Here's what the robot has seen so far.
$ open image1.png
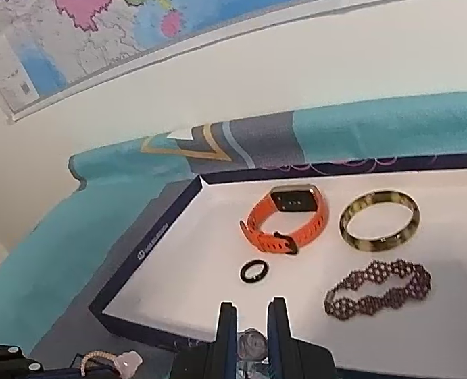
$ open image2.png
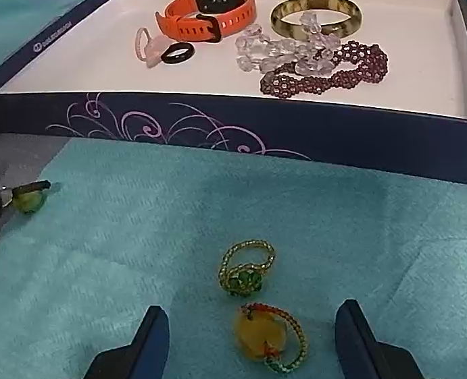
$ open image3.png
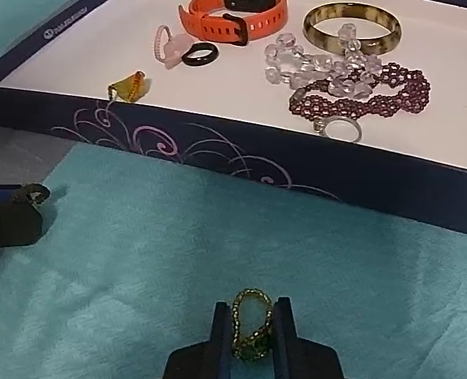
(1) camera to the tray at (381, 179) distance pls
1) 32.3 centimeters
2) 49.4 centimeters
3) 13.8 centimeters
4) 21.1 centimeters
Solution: 3) 13.8 centimeters
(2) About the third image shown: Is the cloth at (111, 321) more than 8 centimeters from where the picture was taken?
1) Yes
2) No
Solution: 1) Yes
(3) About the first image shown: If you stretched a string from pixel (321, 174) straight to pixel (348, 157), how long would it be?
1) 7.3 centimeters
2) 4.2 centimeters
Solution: 1) 7.3 centimeters
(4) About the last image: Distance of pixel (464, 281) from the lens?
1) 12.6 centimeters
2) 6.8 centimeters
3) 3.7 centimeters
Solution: 1) 12.6 centimeters
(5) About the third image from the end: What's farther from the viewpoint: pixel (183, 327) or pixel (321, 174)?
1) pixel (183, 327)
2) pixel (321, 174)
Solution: 2) pixel (321, 174)
